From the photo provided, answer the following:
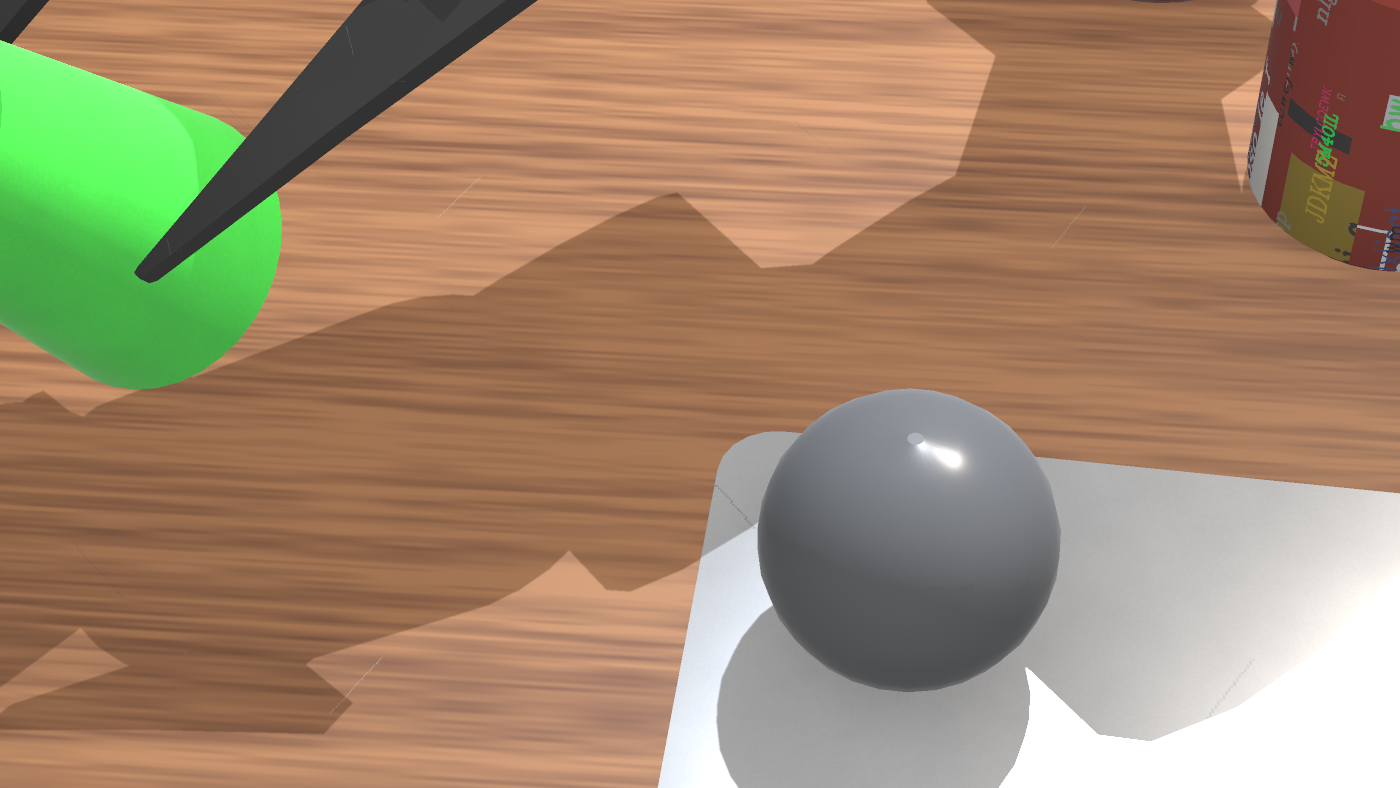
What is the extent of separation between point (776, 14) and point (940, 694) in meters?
0.24

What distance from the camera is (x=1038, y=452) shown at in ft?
2.15

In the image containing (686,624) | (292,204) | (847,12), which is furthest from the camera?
(847,12)

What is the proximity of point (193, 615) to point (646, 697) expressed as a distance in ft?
0.35

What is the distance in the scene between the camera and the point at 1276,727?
1.966ft

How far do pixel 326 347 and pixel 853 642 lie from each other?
0.594 feet

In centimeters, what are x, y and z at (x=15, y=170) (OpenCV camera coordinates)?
(-13.8, -4.5, 54.2)

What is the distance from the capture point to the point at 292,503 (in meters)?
0.65

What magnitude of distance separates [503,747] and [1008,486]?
12.7cm

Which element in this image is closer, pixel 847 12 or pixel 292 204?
pixel 292 204

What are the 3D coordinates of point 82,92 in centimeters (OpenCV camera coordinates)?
(-13.0, -6.4, 56.8)

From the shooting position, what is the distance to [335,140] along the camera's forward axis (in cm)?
56.6

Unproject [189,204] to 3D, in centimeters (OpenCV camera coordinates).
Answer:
(-11.2, -4.2, 59.0)

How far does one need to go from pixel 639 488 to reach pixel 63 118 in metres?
0.17

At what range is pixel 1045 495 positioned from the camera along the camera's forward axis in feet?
1.90

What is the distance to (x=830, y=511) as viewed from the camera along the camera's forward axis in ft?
1.86

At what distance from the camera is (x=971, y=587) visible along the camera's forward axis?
22.19 inches

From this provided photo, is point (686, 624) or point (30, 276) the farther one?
point (686, 624)

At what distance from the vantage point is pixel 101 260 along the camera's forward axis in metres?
0.57

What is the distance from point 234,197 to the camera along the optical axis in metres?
0.57

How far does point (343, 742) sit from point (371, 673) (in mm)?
20

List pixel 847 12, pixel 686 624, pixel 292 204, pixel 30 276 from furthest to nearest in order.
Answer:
pixel 847 12 → pixel 292 204 → pixel 686 624 → pixel 30 276
